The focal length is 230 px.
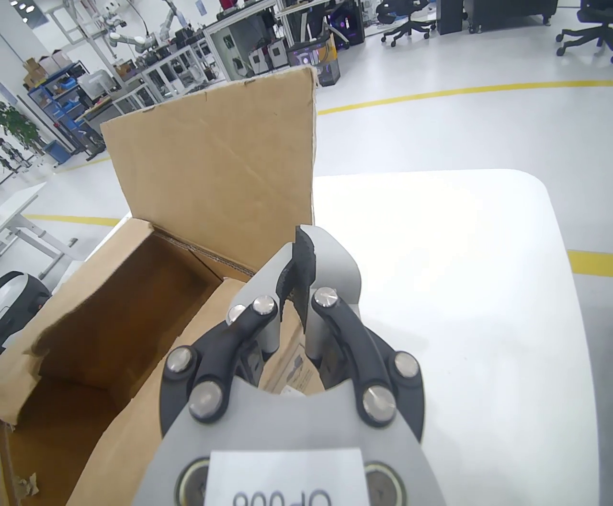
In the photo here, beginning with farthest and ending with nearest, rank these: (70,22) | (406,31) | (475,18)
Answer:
(70,22) → (406,31) → (475,18)

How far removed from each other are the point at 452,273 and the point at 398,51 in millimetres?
3197

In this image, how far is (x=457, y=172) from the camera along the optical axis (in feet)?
1.221

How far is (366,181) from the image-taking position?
434 mm

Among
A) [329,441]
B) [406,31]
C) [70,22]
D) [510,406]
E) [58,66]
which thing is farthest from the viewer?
[58,66]

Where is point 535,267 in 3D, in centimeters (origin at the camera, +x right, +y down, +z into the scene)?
(28.1, 2.9, 24.9)

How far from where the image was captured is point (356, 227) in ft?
1.240

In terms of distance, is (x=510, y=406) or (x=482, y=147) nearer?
(x=510, y=406)

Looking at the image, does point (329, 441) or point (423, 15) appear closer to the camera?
point (329, 441)

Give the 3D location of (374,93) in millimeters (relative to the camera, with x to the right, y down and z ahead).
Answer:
(682, -1332, 1984)

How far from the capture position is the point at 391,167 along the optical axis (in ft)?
4.410

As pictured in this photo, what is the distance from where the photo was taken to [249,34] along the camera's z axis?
9.204 feet

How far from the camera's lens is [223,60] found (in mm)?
2972

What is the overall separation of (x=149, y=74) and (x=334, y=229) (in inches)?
210.61

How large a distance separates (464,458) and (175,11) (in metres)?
6.157

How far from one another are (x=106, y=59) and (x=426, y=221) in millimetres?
6137

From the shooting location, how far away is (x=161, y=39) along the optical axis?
3805 millimetres

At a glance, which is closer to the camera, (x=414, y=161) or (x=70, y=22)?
(x=414, y=161)

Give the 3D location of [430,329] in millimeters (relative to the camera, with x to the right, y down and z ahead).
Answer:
(150, 98, 253)

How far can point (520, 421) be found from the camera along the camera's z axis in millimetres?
181

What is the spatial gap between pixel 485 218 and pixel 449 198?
6.0 centimetres

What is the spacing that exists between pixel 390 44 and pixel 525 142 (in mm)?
2451

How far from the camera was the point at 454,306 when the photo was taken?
25.9 centimetres
